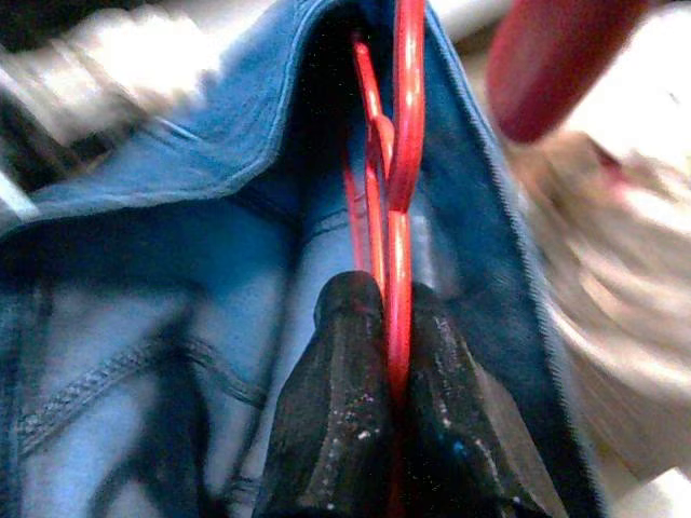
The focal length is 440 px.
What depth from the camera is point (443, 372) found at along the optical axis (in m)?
0.063

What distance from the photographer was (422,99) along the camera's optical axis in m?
0.070

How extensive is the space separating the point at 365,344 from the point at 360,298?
11 mm

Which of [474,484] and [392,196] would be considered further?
[392,196]

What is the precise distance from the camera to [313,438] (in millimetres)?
57

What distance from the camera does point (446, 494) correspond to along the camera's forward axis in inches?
2.29

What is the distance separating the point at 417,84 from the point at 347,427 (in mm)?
53

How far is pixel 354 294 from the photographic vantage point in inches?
3.08

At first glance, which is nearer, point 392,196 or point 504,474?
point 504,474

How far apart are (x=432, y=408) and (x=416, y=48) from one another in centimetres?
5.6

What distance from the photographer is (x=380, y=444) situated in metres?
0.058

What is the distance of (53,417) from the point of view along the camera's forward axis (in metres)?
0.128

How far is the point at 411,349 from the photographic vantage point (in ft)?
0.229

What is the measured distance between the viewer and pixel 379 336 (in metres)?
0.071

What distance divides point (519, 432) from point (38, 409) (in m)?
0.132

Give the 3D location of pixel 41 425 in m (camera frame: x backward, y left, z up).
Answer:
(-0.126, 0.087, -0.049)

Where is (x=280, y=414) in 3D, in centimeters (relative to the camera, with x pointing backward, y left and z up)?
(-6.5, 1.0, -2.4)

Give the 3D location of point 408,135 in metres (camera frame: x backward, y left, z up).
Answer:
(-0.070, -0.010, 0.019)
